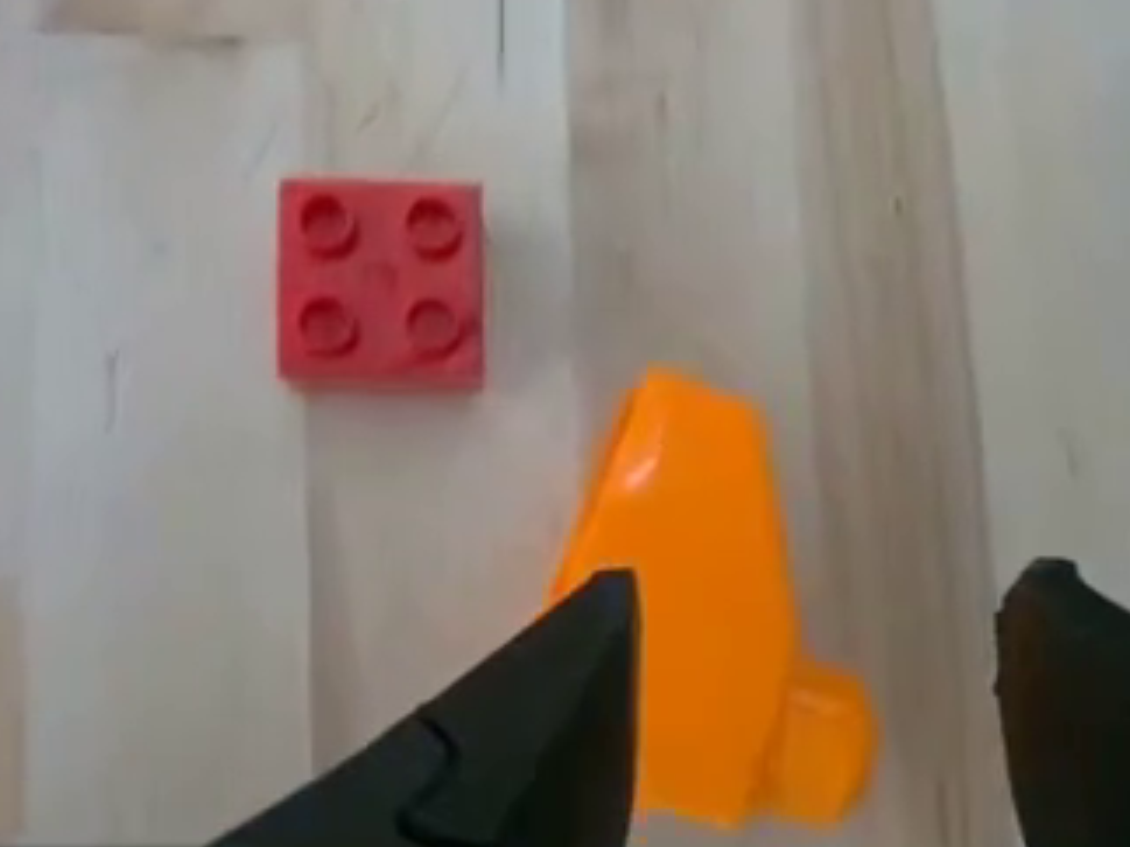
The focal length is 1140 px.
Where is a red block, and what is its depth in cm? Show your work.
Position in the image: (379, 239)
Endpoints: (278, 283), (481, 283)
Span in pixels = 481 - 278 = 203 px
Physical span ≈ 3.2 cm
Depth = focal length · physical span / span in pixels = 1140 · 3.2 / 203 = 18.0 cm
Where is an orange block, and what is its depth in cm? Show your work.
Position in the image: (753, 715)
Endpoints: (620, 413), (770, 809)
Span in pixels = √((770 - 620)² + (809 - 413)²) = 423 px
Physical span ≈ 6.5 cm
Depth = focal length · physical span / span in pixels = 1140 · 6.5 / 423 = 17.5 cm
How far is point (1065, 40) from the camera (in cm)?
23.2
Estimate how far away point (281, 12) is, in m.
0.199
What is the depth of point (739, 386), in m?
0.209
